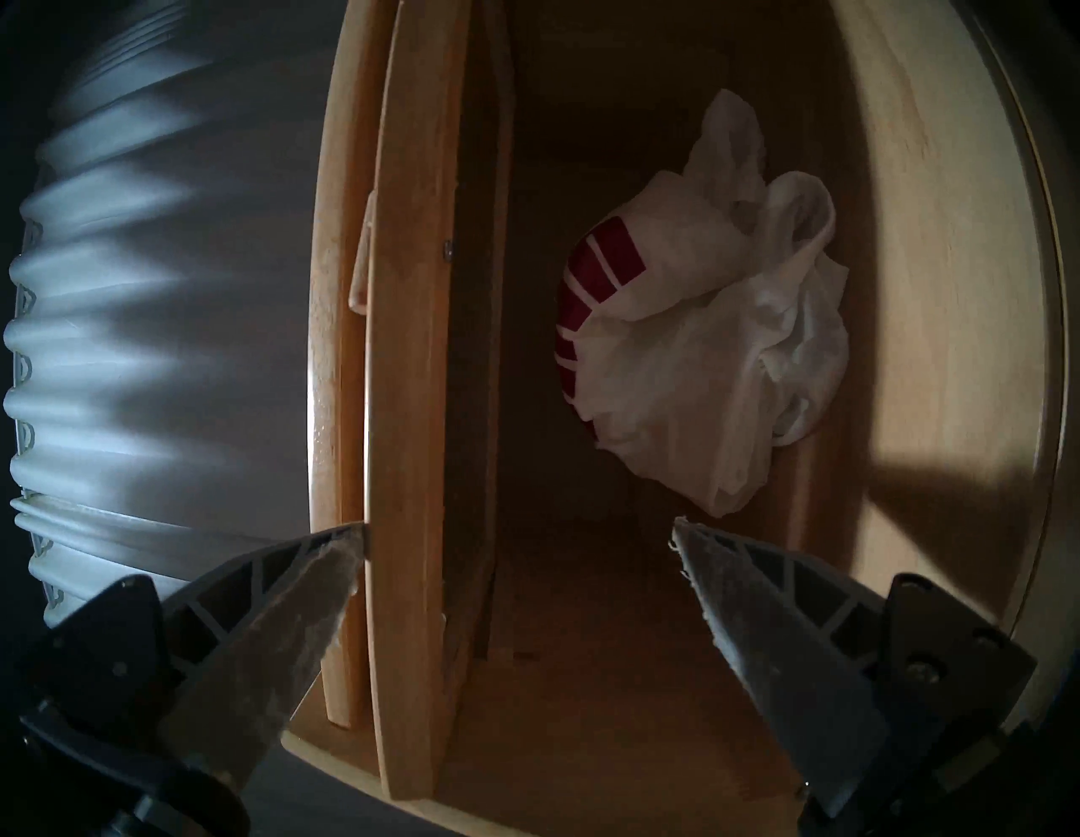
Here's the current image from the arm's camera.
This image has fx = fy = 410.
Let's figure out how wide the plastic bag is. 0.164 metres
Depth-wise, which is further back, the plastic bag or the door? The plastic bag
